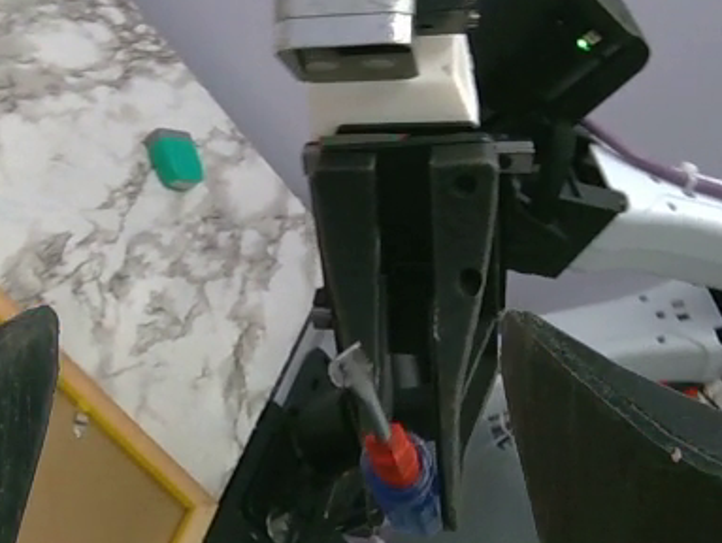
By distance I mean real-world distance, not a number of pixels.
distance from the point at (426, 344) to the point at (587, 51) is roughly 13.2 cm
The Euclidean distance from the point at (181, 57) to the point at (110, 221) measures 28.8 cm.
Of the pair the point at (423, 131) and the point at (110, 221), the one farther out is the point at (110, 221).
